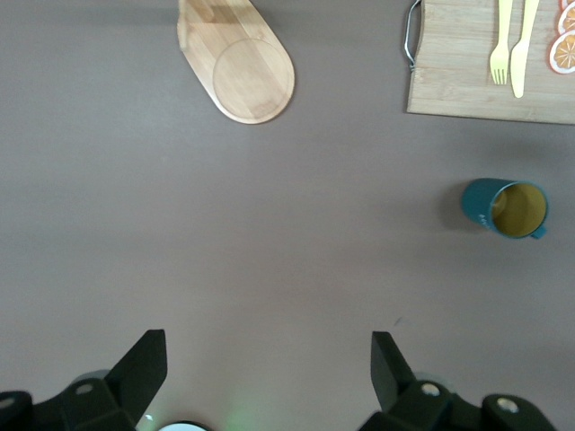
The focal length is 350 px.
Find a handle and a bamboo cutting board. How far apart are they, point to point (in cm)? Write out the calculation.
Handle: pixel (408, 35), depth: about 52.6 cm
Bamboo cutting board: pixel (234, 53), depth: about 53.8 cm
Offset in the image plane: about 26.7 cm
Depth offset = 53.8 - 52.6 = 1.2 cm
Distance = sqrt(offset in the image plane^2 + depth offset^2) = sqrt(26.7^2 + 1.2^2) = 26.7 cm
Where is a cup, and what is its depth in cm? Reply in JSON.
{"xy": [512, 208], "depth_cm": 54.7}
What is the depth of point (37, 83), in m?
0.570
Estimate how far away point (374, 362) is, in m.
0.142
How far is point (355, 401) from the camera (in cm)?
65.6
